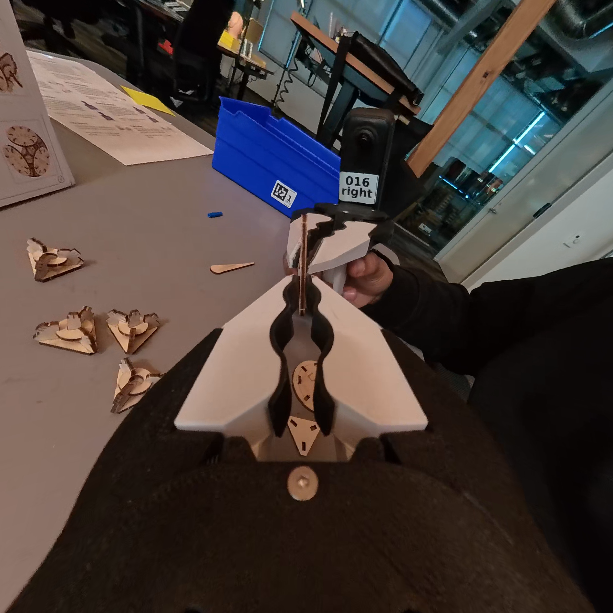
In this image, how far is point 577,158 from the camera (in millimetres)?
2522

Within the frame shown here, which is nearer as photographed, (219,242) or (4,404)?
(4,404)

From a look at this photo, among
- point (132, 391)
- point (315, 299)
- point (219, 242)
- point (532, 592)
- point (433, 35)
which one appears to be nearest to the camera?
point (532, 592)

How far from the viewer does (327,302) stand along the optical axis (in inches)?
4.40

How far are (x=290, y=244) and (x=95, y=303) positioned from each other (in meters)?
0.150

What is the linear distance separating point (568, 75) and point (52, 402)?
553.4cm

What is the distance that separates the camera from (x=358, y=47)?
47.17 inches

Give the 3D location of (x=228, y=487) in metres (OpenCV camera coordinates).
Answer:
(-0.015, 0.034, 0.050)

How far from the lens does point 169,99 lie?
2.038 meters

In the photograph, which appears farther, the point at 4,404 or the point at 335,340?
the point at 4,404

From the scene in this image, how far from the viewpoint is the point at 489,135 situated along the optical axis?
14.358ft

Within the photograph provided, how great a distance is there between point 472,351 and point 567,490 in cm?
21.1

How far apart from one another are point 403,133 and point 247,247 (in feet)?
6.284

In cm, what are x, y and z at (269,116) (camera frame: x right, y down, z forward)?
(-7.8, -40.2, 55.1)

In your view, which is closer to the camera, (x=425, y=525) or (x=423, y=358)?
(x=425, y=525)

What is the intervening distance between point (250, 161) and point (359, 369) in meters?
0.443

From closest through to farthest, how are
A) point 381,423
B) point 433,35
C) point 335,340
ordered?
point 381,423 → point 335,340 → point 433,35

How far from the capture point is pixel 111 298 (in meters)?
0.198

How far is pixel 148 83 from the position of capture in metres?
1.814

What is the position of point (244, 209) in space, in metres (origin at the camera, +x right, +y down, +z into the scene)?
(-0.097, -0.152, 0.407)

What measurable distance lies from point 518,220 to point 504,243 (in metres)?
0.276

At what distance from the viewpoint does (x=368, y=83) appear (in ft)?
4.264

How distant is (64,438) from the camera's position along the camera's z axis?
0.134 meters
